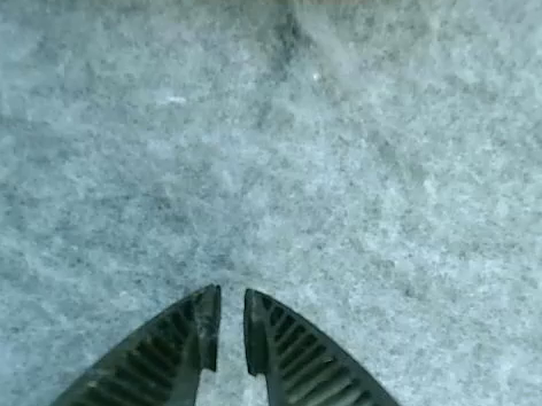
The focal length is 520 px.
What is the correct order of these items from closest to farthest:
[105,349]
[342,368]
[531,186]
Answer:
[342,368], [105,349], [531,186]

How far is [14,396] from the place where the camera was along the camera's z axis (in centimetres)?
11.9

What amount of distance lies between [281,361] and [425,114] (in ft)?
0.263

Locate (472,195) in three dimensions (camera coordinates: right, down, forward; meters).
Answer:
(0.055, -0.002, 0.141)

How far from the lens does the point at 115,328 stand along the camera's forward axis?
0.124 m

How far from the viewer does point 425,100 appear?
141 mm

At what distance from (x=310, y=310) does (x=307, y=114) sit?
0.051 meters

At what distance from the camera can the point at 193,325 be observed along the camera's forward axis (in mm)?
105

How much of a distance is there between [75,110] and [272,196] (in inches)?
2.09

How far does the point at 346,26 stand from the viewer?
140 millimetres

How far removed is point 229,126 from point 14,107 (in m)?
0.052

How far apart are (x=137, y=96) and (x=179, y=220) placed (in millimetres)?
33

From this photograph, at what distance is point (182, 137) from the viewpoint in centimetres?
13.1

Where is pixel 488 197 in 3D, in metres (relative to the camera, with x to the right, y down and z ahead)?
(0.059, -0.001, 0.142)

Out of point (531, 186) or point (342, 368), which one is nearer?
point (342, 368)

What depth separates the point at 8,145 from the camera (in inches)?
4.89

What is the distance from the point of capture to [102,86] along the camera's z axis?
12.9cm

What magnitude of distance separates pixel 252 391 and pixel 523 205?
0.088m

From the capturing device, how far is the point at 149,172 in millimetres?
129

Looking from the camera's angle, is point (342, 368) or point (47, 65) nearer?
point (342, 368)

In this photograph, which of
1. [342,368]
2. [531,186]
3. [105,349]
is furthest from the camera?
[531,186]

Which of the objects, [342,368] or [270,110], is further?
[270,110]

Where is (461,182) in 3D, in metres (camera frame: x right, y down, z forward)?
(0.052, -0.005, 0.141)
